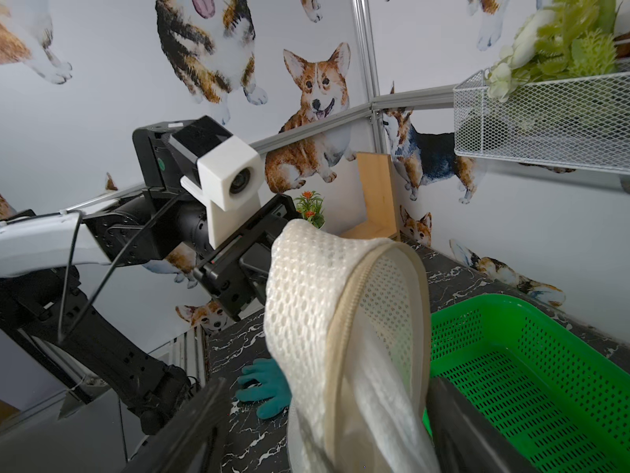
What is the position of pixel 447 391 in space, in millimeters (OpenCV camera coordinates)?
(41, 45, 79)

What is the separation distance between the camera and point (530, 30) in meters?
0.297

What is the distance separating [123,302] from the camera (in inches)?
28.65

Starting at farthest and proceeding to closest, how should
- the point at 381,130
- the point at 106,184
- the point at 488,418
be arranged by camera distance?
the point at 381,130
the point at 106,184
the point at 488,418

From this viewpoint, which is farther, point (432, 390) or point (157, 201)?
point (157, 201)

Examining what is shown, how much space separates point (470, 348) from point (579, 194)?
0.329 m

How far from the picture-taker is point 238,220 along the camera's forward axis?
9.18 inches

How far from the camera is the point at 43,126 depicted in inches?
22.31

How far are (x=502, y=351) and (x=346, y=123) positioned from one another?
0.685 meters

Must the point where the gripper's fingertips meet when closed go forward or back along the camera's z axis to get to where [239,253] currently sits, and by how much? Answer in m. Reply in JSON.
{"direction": "forward", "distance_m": 0.130}

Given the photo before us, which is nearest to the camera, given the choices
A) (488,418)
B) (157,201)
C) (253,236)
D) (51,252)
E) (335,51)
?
(253,236)

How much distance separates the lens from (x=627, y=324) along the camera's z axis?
452mm

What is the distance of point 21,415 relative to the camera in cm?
71.3

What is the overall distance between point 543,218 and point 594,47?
0.332 m

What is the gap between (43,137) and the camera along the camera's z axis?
57.2 centimetres

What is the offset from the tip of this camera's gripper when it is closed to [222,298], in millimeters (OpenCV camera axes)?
(-83, -3, 132)

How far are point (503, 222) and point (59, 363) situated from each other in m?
1.098

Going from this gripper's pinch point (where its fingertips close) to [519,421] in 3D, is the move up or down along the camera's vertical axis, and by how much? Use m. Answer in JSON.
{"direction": "down", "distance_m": 0.219}

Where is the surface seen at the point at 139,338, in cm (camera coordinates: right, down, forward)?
(-49.5, 26.9, 77.3)

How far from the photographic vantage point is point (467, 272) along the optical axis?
69.5 cm

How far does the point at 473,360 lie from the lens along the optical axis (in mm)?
492

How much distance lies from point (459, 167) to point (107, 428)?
995mm

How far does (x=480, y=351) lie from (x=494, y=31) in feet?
1.849

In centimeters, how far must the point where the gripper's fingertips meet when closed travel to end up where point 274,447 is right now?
49.1

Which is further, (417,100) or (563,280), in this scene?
(417,100)

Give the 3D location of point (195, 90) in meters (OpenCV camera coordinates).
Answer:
(-0.280, -0.323, 0.647)

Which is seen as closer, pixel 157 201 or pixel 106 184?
pixel 157 201
